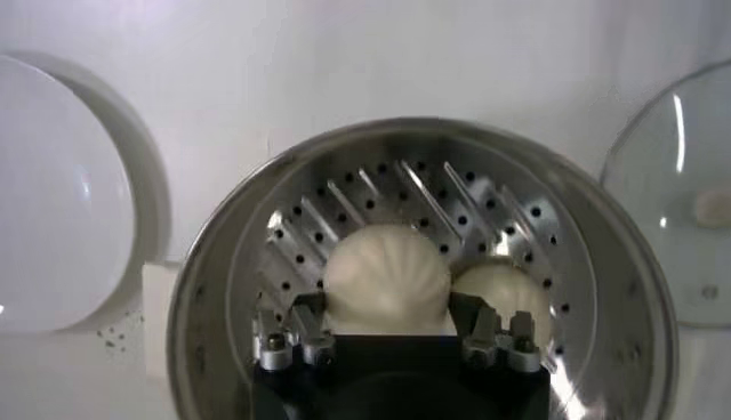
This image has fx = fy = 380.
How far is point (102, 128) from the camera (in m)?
0.397
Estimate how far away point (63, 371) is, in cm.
48.5
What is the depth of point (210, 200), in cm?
42.8
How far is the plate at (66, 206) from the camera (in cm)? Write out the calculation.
True size ~ 27.4 cm
Edge pixels: (67, 89), (67, 325)
Size in the image = 325 - 89 = 236 px
Distance from the camera = focal length * true size / size in the image = 380 * 27.4 / 236 = 44.1 cm
